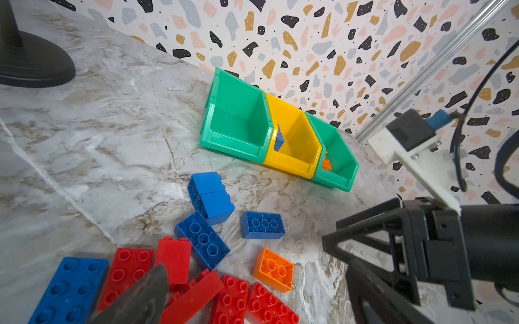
Which half of the frame is the worse place to drop a tool that must not touch the blue lego @ column 67, row 301, right or left?
left

Does the blue lego @ column 67, row 301 fail to be farther from the lens than the orange lego @ column 274, row 268?
yes

Would a person facing the camera see the blue lego @ column 67, row 301 to the right of the orange lego @ column 274, row 268?
yes

